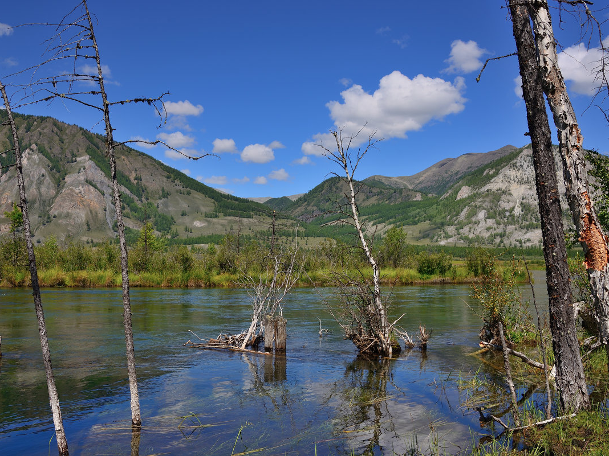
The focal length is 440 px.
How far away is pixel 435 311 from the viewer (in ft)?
85.3

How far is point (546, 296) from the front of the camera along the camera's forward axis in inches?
1253

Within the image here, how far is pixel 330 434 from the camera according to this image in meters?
8.16

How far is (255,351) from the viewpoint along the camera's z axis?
1531 cm

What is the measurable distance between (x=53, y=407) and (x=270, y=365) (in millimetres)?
8052

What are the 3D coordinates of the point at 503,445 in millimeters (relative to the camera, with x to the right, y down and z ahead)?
(3069, 3366, 6878)

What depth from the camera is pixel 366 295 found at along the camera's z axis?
13723 mm

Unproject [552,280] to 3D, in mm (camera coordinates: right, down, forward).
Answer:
(3663, 786, 6587)

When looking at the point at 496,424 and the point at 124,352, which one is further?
the point at 124,352

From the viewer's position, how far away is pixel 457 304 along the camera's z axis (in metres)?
29.5

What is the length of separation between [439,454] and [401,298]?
26087 mm

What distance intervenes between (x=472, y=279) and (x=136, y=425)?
4425 cm

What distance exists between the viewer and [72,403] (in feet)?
33.1

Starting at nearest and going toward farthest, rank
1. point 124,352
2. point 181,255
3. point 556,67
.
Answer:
1. point 556,67
2. point 124,352
3. point 181,255

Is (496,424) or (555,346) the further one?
(496,424)

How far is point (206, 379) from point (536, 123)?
10076 millimetres

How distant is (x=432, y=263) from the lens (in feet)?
166

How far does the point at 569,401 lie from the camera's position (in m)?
6.53

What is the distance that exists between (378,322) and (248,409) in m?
5.76

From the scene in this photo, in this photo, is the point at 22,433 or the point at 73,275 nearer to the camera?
the point at 22,433

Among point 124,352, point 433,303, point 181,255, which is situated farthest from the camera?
point 181,255

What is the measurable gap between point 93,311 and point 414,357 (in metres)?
18.9

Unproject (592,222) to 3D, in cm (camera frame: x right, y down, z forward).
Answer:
(389, -7, 602)
